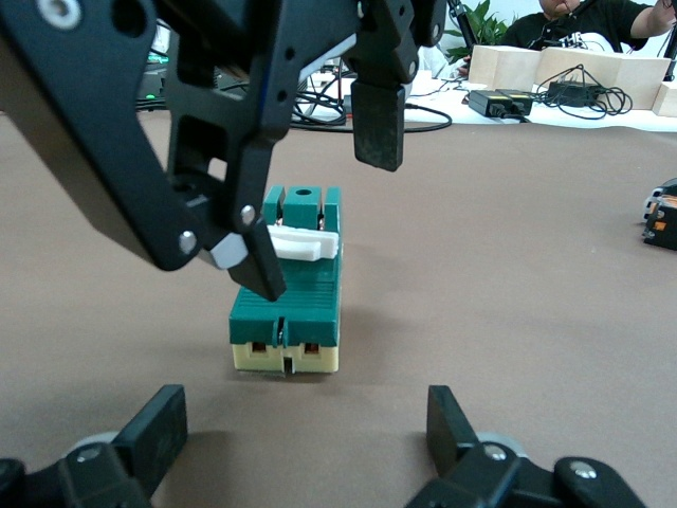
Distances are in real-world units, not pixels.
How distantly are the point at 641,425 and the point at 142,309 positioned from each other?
226 millimetres

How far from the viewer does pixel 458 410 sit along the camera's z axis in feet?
0.429

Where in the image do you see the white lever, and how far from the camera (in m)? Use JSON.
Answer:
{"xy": [306, 240], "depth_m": 0.182}

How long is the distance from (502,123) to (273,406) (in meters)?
0.608

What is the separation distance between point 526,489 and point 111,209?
0.383 ft

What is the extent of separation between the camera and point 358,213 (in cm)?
32.0

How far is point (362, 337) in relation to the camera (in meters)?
0.195

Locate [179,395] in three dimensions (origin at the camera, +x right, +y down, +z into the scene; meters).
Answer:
(-0.057, 0.048, 0.143)

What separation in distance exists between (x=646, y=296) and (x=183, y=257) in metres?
0.246

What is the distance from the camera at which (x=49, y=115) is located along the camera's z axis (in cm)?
7.0

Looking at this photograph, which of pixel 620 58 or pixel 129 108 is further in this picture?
pixel 620 58

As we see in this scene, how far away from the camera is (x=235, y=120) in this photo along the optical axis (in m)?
0.110

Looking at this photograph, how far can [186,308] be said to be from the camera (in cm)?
21.2

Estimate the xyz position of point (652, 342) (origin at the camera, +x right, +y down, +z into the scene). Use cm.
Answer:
(14.9, 4.0, 19.5)

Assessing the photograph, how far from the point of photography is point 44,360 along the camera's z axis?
17.7cm

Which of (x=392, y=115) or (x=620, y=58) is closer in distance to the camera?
(x=392, y=115)

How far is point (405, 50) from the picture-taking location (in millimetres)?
150

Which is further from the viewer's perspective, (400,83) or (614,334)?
(614,334)
